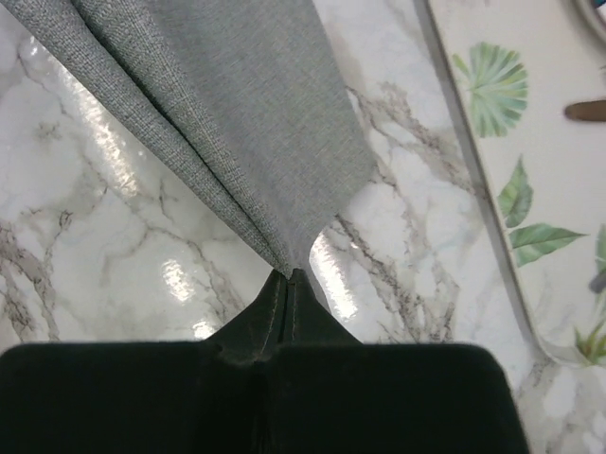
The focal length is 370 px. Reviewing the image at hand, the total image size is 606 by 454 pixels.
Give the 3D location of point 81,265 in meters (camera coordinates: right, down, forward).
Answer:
(-0.162, 0.026, 0.267)

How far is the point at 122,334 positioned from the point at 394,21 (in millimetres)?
309

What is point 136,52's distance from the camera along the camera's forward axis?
0.110m

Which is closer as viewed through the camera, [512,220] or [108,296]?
[108,296]

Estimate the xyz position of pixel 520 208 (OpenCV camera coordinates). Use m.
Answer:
(0.171, -0.016, 0.295)

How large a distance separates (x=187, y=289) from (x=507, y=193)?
25.9cm

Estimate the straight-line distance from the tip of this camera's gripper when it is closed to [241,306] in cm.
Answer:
14.6

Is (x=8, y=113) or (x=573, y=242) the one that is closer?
(x=8, y=113)

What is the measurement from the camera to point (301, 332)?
85 mm

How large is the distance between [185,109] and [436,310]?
0.257m

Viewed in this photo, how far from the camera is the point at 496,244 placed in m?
0.301

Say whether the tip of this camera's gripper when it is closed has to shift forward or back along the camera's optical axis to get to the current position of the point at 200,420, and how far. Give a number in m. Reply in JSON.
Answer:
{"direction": "back", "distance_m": 0.112}

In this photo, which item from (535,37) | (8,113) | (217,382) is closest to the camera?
(217,382)

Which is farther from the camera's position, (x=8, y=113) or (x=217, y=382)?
(x=8, y=113)

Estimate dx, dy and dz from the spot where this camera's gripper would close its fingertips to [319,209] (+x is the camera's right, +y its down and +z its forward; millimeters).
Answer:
(15, -32, 97)

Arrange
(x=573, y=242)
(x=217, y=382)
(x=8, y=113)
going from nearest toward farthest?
(x=217, y=382) < (x=8, y=113) < (x=573, y=242)

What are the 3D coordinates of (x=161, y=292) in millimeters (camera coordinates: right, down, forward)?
(-107, 47, 275)

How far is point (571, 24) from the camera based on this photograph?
0.922 feet

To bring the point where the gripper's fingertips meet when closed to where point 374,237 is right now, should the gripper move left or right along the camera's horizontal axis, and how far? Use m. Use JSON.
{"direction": "right", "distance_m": 0.060}

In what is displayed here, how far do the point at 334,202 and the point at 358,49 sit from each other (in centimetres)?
11.7

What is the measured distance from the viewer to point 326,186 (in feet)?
0.822

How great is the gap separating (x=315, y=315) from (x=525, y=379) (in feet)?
1.016

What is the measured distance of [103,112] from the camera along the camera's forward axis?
257mm

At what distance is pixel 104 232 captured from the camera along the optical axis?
26.6 cm

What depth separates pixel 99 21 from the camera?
0.107m

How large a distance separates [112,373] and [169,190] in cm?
25.3

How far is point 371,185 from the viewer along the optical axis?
11.20 inches
